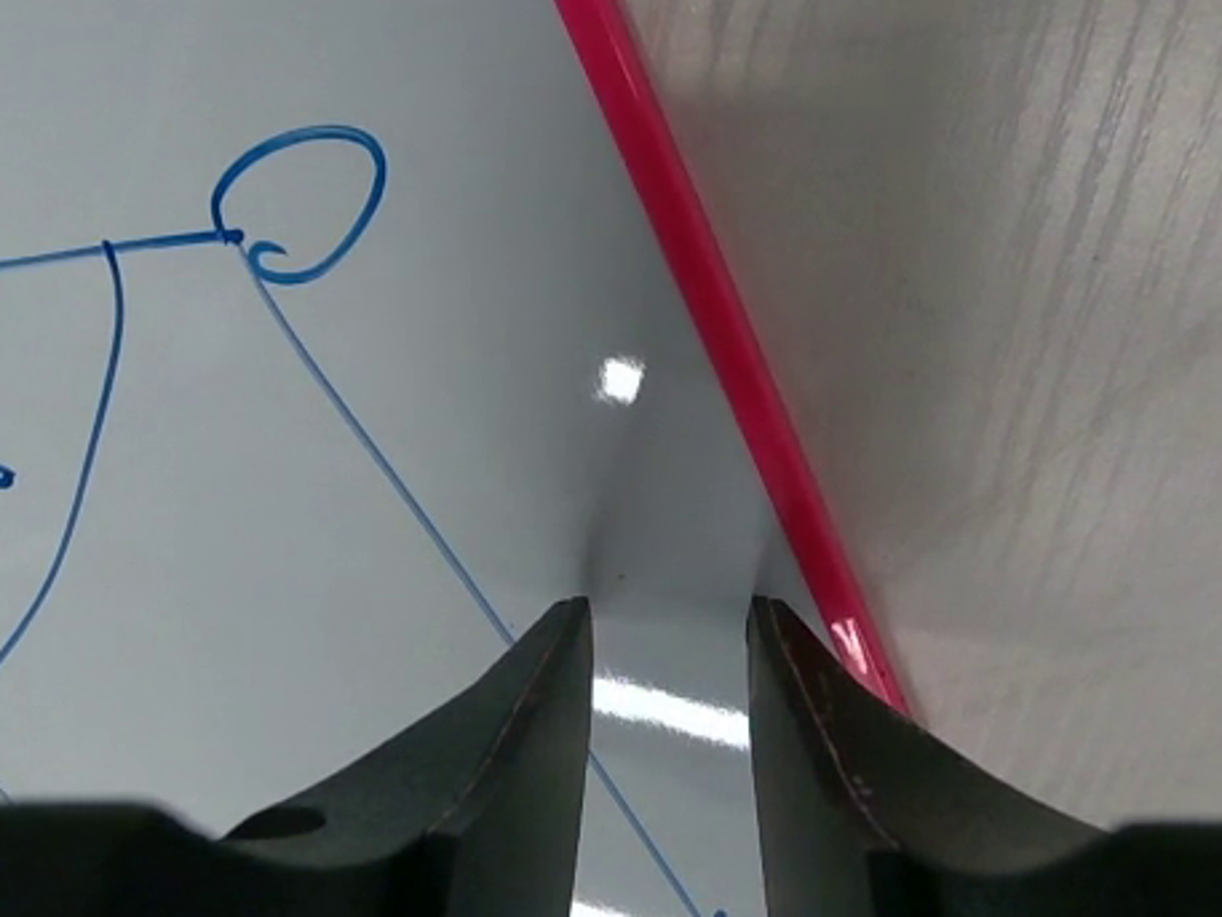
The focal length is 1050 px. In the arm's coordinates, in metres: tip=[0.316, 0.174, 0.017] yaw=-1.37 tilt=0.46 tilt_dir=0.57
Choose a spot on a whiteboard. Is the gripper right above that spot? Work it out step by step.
Whiteboard: at (247, 303)
Going straight down, the gripper lands at: (674, 600)
Offset right in the image ~ -0.062 m
Offset up in the image ~ 0.043 m
Image right, in the arm's axes = (cos(yaw), sin(yaw)) = (cos(-1.37), sin(-1.37)) = (0.199, -0.980)
Image up, in the arm's axes = (-sin(yaw), cos(yaw)) = (0.980, 0.199)
Move = offset right * image right + offset up * image up = -0.062 * (0.199, -0.980) + 0.043 * (0.980, 0.199) = (0.030, 0.069) m
New position = tip + move = (0.316, 0.174) + (0.030, 0.069) = (0.346, 0.243) m
Distance to move = sqrt(0.030**2 + 0.069**2) = 0.075 m
Lined up (within 0.02 m)? 0.075 >= 0.02, so no
